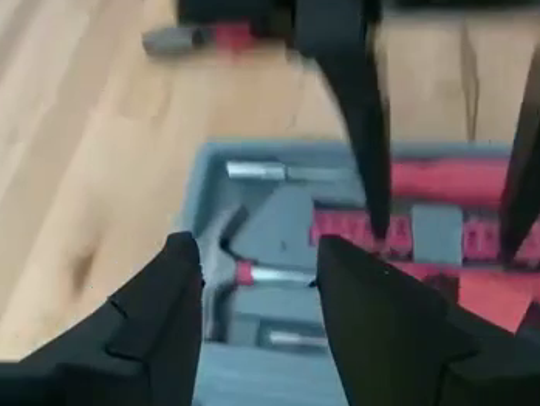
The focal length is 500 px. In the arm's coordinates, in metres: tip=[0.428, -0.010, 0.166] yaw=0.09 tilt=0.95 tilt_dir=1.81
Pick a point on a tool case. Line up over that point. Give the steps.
Tool case: pixel (270, 403)
Going straight down, the gripper lands at: (308, 394)
Offset right in the image: about -0.018 m
Offset up in the image: about -0.003 m
Image right, in the arm's axes = (cos(yaw), sin(yaw)) = (cos(0.09), sin(0.09)) = (0.996, 0.090)
Image up, in the arm's axes = (-sin(yaw), cos(yaw)) = (-0.090, 0.996)
Move = offset right * image right + offset up * image up = -0.018 * (0.996, 0.090) + (-0.003) * (-0.090, 0.996) = (-0.018, -0.005) m
Target = tip + move = (0.428, -0.010) + (-0.018, -0.005) = (0.410, -0.015) m
Distance to move = sqrt((-0.018)^2 + (-0.005)^2) = 0.019 m
Lined up already (within 0.02 m)? 0.019 < 0.02, so yes
